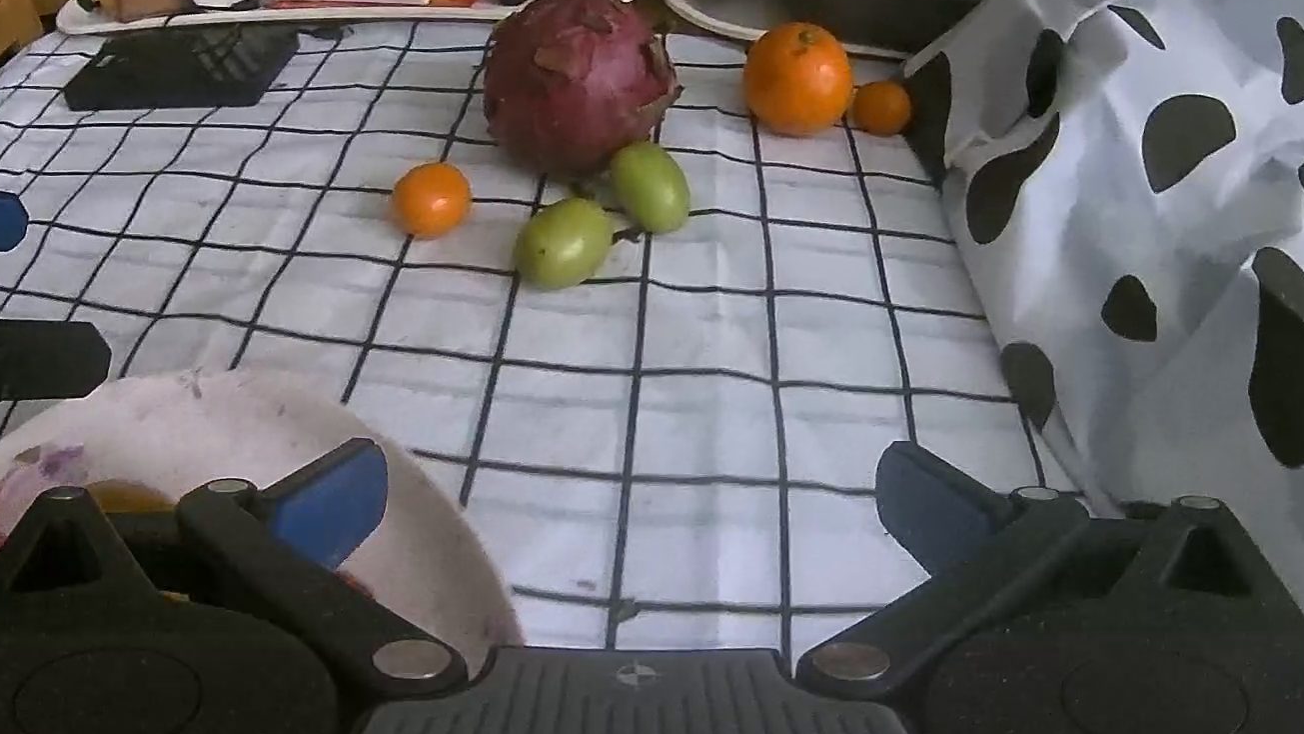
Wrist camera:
Would the centre of the photo get closer to the tiny orange at pixel (430,203) if the tiny orange at pixel (430,203) were nudged slightly rightward? -> yes
When sorting by increasing size, is it an error if the tiny orange at pixel (430,203) comes later than the dark red dragon fruit at pixel (580,81)? -> yes
From one position equally far from both, which of the dark red dragon fruit at pixel (580,81) or the tiny orange at pixel (430,203) would still fit entirely in the frame at a tighter zoom? -> the tiny orange
